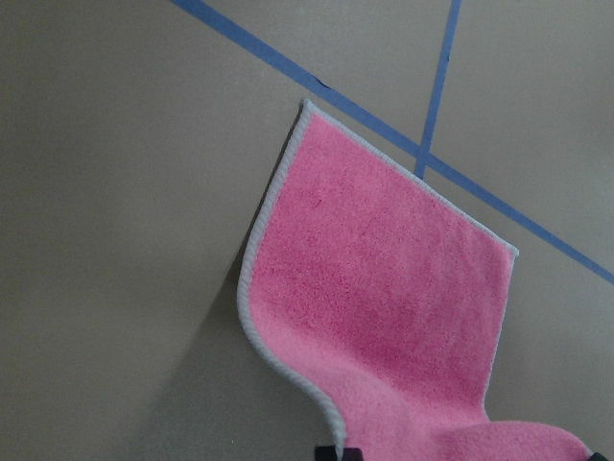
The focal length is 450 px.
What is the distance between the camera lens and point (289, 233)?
0.258 meters

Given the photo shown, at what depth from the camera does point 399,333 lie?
0.305m

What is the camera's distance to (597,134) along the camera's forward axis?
1.566 ft

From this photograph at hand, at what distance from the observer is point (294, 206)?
0.262 m

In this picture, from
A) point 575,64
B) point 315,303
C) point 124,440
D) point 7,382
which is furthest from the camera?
point 575,64

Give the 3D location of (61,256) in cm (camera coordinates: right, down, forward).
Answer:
(-10.9, 1.1, 19.9)

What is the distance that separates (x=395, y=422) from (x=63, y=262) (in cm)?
16.9

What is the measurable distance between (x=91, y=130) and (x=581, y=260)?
1.509 feet

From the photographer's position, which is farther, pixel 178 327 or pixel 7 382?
pixel 178 327

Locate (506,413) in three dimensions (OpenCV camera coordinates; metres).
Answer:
(0.169, 0.154, 0.378)

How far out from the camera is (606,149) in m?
0.489

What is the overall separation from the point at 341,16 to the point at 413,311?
0.203 m

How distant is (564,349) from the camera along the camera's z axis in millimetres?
433

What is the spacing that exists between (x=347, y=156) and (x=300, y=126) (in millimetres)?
38

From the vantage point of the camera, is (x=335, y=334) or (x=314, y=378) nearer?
(x=314, y=378)

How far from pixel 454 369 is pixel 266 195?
0.662 ft

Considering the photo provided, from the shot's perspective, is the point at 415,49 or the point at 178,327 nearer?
the point at 178,327

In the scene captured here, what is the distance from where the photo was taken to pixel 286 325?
0.829ft

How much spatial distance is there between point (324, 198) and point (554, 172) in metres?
0.276

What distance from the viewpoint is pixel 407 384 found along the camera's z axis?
0.308m

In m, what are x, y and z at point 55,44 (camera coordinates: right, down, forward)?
(-0.113, -0.084, 0.198)

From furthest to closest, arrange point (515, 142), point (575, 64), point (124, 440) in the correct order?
point (575, 64) → point (515, 142) → point (124, 440)

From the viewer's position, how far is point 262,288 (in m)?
0.248
